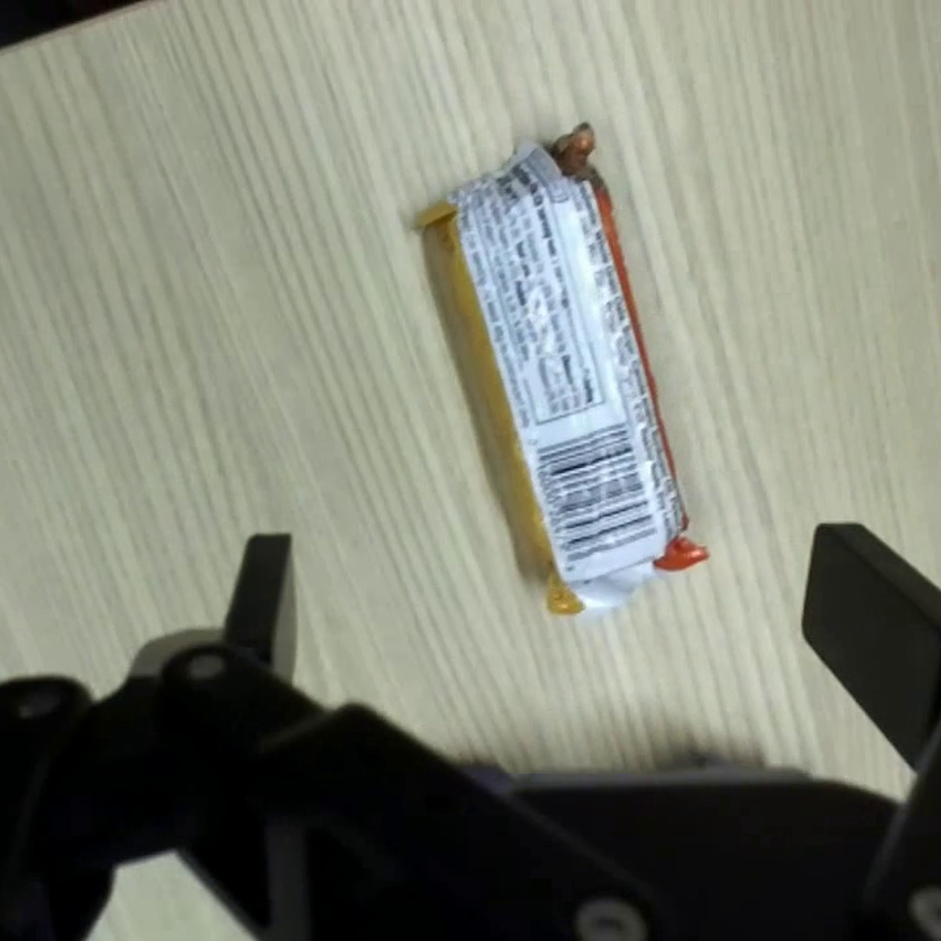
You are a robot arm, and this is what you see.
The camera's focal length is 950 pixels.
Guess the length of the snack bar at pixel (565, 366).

~11.9 cm

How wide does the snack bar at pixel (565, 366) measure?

~4.4 cm

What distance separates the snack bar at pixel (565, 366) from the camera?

~23.9 cm

